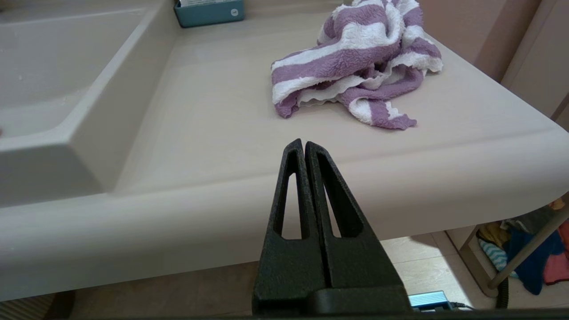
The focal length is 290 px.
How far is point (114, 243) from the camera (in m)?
0.212
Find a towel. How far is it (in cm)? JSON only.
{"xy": [355, 62], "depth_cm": 26.3}
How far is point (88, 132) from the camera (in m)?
0.216
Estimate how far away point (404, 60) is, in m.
0.287
